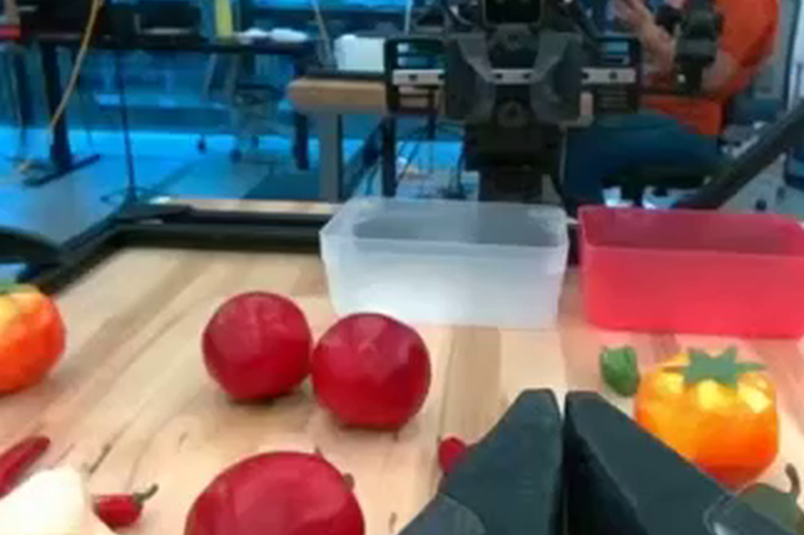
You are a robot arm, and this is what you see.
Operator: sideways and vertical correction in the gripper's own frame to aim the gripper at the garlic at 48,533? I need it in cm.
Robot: 19.0 centimetres to the left and 14.9 centimetres down
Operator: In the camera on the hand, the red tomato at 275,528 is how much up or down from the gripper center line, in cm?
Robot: 12.5 centimetres down
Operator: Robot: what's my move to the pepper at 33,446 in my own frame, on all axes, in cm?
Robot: 24.8 centimetres to the left, 16.4 centimetres down and 27.0 centimetres forward
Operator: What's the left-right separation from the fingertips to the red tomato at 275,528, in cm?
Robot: 8.7 centimetres to the left
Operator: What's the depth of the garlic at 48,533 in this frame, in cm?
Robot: about 32.8 centimetres
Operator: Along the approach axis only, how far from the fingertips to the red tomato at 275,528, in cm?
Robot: about 14.8 centimetres
